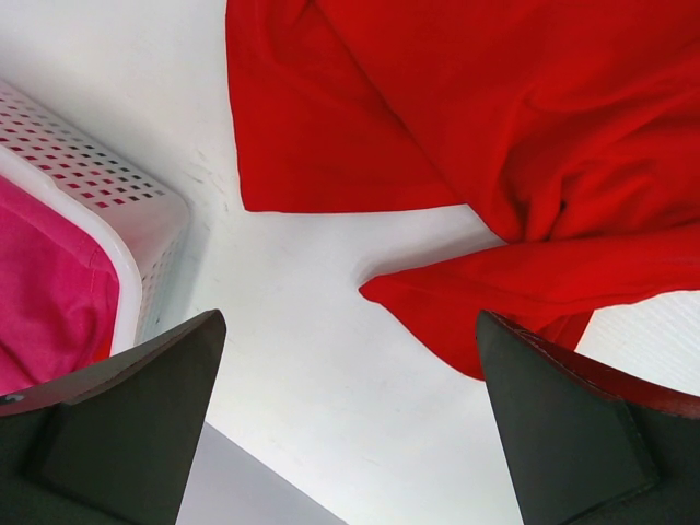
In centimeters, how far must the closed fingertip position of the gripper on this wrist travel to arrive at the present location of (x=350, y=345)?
19.7

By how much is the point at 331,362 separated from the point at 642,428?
305 mm

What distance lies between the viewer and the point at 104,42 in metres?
0.283

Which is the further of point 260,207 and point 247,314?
point 247,314

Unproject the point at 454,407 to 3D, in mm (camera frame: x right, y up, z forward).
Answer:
(80, -109, 337)

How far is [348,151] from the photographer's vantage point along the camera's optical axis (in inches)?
10.10

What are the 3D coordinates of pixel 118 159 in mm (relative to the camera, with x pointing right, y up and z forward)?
(-172, 81, 314)

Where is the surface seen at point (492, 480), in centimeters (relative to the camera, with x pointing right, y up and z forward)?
(12.0, -18.0, 36.3)

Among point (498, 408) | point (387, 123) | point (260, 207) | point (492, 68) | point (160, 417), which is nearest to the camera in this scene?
point (160, 417)

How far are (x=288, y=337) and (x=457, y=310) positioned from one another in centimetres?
15.0

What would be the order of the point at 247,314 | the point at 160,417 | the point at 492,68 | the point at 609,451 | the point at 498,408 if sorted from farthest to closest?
1. the point at 247,314
2. the point at 492,68
3. the point at 498,408
4. the point at 160,417
5. the point at 609,451

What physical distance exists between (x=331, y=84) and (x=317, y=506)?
0.438 meters

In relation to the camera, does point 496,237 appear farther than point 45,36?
No

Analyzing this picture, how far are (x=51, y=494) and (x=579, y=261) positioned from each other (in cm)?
22.9

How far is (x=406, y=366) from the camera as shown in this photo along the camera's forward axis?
0.333 m

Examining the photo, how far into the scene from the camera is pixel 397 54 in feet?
0.732

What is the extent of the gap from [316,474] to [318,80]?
0.380 meters

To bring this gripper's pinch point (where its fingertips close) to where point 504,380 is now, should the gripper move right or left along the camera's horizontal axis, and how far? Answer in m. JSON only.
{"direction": "right", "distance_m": 0.045}

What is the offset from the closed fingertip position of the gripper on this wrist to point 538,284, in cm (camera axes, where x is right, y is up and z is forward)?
(10.4, 0.9, 8.6)

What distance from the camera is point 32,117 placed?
29.7cm

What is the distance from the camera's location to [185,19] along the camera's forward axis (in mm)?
258

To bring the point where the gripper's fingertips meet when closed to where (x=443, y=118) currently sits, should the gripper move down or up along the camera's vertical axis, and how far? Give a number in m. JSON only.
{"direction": "up", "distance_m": 0.094}

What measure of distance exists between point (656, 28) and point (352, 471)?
1.339ft

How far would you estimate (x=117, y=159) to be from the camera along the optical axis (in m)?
0.313

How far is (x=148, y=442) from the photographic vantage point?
0.315 ft

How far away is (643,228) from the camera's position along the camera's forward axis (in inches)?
8.51

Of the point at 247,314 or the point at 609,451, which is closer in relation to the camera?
the point at 609,451
